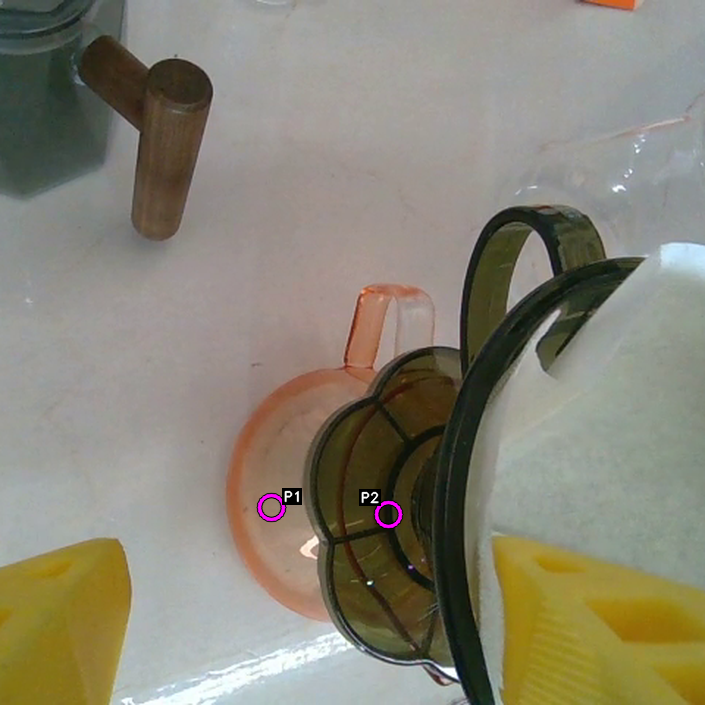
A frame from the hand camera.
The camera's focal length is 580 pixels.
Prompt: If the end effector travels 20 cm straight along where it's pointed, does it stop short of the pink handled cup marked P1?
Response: No

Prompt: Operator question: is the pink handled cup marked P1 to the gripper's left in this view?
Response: Yes

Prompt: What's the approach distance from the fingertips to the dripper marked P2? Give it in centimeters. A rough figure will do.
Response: Measured along the approach axis, the fingertips are short of the dripper marked P2 by 6 cm.

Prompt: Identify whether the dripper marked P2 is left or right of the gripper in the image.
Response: The dripper marked P2 is positioned to the gripper's right.

